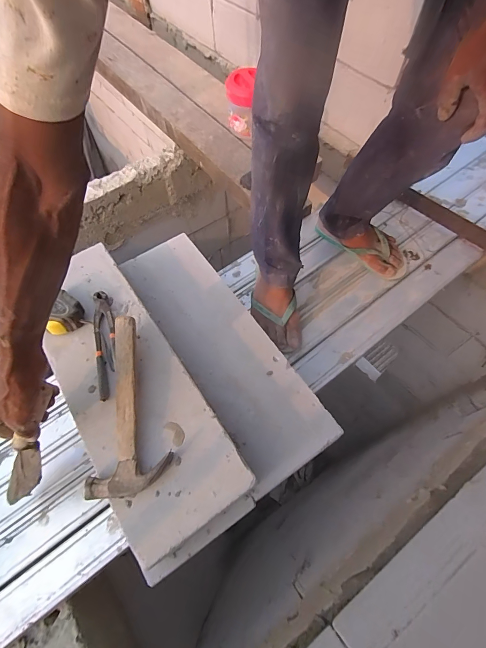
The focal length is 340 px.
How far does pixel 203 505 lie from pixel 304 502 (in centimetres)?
132.6

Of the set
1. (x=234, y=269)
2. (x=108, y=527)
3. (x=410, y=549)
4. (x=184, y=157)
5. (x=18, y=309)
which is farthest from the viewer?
(x=184, y=157)

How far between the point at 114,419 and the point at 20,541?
0.301m

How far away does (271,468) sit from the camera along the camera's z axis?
59.7cm

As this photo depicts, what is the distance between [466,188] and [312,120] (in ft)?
2.424

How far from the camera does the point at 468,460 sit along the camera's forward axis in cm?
69.7

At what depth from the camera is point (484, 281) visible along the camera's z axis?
942 millimetres

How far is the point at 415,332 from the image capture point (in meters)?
1.331

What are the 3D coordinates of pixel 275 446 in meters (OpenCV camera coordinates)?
(0.058, 0.221, 0.618)

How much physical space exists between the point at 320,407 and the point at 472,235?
2.133 feet

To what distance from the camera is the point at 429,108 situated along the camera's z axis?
0.501m

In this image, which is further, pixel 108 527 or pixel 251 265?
pixel 251 265

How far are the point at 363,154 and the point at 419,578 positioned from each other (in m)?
0.681

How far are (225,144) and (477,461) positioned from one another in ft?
3.339

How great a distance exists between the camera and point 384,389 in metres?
1.822

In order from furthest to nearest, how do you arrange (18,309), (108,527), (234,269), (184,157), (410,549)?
(184,157) > (234,269) > (108,527) > (410,549) > (18,309)

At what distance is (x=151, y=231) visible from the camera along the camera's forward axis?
50.19 inches

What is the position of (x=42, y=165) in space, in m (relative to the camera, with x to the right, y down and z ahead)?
(-0.158, -0.124, 0.261)

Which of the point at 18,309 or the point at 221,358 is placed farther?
the point at 221,358

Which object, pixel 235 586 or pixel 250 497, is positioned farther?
pixel 235 586

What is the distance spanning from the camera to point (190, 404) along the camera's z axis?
22.44 inches

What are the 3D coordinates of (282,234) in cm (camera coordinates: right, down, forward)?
(7.7, -17.5, 65.6)

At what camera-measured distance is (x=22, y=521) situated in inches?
24.49
